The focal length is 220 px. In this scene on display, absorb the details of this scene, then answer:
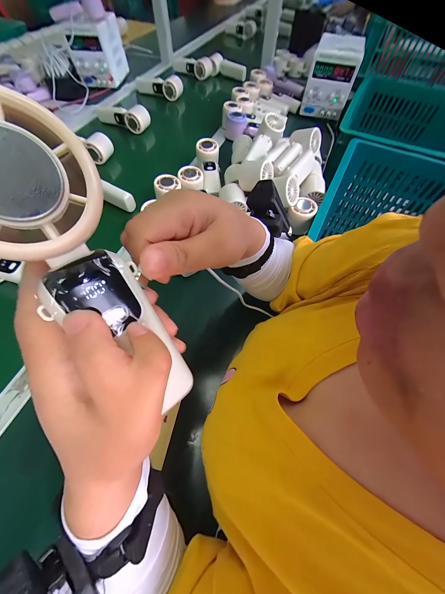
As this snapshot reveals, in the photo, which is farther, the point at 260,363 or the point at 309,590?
the point at 260,363

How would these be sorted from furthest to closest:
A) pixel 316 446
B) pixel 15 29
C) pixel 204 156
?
1. pixel 15 29
2. pixel 204 156
3. pixel 316 446

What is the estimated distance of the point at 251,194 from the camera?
232 mm

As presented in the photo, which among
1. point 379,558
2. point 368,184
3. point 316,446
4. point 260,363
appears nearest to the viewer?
point 379,558

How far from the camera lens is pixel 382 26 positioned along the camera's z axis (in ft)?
2.04

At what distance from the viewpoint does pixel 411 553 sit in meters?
0.11

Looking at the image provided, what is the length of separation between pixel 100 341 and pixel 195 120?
1.10 m

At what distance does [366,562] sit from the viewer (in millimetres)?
114

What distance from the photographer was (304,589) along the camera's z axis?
12.0 centimetres

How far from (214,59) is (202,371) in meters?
1.15

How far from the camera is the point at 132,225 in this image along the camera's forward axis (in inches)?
5.07

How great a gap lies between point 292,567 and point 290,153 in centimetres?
58.4

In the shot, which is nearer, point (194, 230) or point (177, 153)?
point (194, 230)

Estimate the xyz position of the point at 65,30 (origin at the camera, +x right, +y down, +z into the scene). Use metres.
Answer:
(-0.507, -0.858, 0.713)

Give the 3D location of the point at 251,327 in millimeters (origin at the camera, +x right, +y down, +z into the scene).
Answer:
(63, 67, 481)

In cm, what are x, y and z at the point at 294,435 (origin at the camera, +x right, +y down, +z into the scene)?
(5.7, 11.0, 17.6)

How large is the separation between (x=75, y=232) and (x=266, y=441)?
20.3 cm

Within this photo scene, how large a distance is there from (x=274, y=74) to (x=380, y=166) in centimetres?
55.8

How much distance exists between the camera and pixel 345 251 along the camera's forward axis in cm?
23.0

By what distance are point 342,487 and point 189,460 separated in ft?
0.97

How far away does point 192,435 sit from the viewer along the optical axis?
15.55 inches

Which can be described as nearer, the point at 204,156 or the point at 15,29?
the point at 204,156

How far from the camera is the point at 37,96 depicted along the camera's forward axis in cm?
76.7
